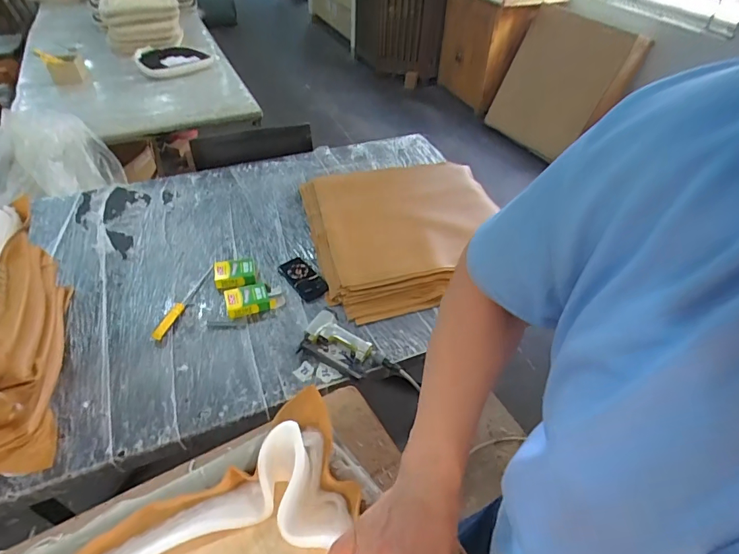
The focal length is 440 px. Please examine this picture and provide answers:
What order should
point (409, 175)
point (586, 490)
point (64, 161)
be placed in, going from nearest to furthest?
point (586, 490)
point (409, 175)
point (64, 161)

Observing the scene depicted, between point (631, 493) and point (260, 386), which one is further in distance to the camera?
point (260, 386)

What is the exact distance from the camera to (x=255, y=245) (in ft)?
4.43

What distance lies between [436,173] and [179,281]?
0.93 metres

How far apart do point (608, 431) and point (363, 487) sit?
0.35m

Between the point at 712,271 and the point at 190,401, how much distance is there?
99.2 centimetres

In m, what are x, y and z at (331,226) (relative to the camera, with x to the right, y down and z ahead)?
(-0.116, -0.155, 1.346)

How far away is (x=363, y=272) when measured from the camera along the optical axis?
4.260 ft

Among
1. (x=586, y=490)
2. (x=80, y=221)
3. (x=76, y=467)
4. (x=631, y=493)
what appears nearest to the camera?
(x=631, y=493)

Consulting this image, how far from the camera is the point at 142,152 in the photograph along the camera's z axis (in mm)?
2412

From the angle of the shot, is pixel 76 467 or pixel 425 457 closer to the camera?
pixel 425 457

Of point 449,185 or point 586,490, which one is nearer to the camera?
point 586,490

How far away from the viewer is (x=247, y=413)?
96.4cm

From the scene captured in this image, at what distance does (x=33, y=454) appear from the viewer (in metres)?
0.87

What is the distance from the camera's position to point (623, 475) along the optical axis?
0.23m

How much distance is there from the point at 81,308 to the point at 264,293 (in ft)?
1.51

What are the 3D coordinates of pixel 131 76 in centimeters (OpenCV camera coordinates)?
(-129.4, -109.0, 239.0)

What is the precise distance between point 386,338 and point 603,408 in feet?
2.95

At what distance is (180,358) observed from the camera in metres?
1.04

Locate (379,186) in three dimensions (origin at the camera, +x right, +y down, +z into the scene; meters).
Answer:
(0.035, -0.328, 1.589)

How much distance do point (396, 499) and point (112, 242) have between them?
1.22 meters

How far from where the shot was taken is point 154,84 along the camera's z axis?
220.9 cm

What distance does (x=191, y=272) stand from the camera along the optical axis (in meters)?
1.26
